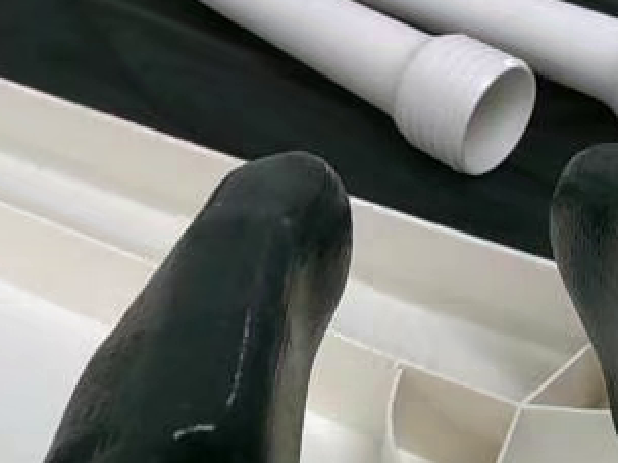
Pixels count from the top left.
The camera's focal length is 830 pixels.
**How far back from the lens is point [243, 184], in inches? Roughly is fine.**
4

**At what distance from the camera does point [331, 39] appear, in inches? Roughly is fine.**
15

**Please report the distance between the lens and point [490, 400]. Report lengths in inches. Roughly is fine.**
8

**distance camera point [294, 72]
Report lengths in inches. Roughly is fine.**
17

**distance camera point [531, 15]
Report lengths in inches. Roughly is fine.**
15

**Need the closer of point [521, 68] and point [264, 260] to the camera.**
point [264, 260]

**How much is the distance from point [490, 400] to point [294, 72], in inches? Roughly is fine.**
10

